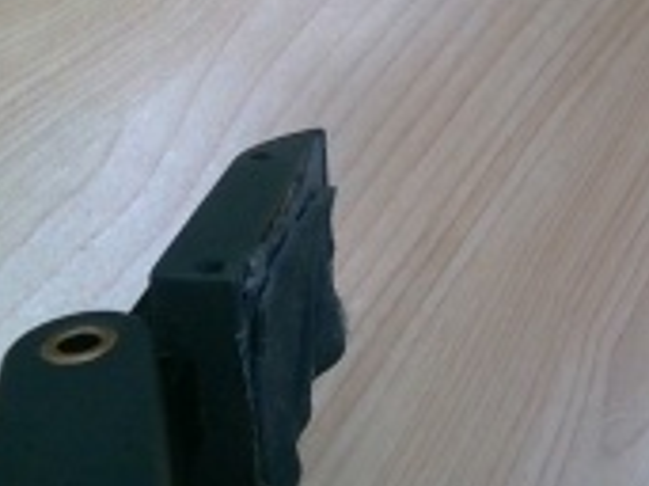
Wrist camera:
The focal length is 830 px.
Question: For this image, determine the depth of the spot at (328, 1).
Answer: Approx. 20.9 cm.

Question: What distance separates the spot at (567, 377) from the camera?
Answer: Approx. 18.7 cm.

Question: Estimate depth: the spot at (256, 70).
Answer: Approx. 19.8 cm.

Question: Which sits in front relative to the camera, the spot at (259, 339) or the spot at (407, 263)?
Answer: The spot at (259, 339).

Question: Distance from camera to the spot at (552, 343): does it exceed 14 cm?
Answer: Yep.

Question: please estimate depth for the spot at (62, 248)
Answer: Approx. 17.6 cm.

